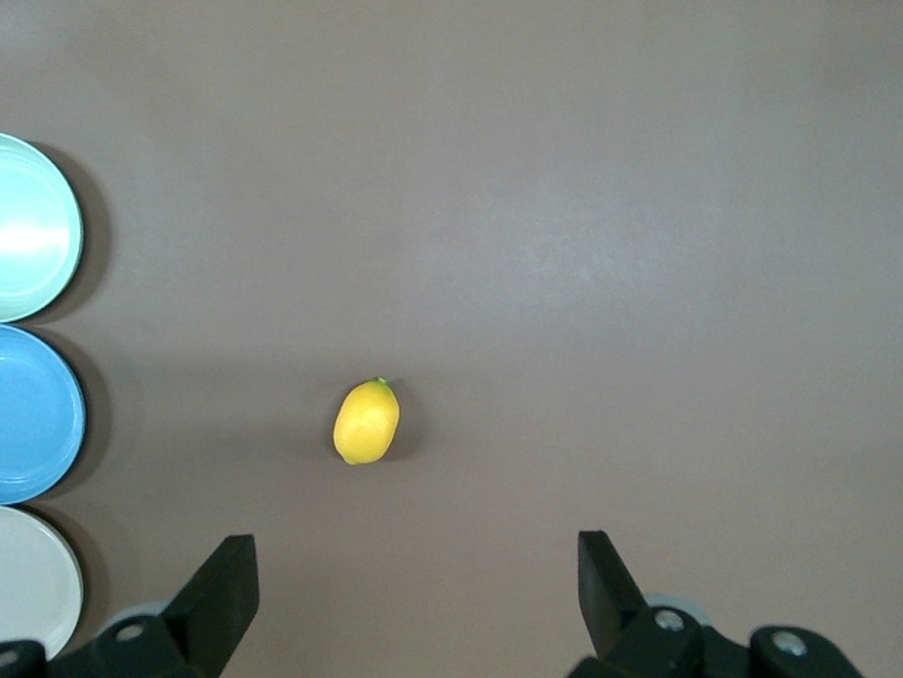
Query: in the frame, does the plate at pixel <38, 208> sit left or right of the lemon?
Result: left
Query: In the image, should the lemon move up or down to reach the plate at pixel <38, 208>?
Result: up
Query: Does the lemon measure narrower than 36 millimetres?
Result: no
